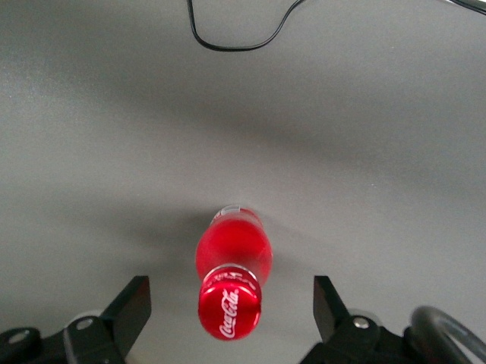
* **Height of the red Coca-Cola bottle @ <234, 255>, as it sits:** 18 cm
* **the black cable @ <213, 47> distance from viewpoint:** 30 cm
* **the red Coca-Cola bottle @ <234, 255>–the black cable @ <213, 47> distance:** 23 cm
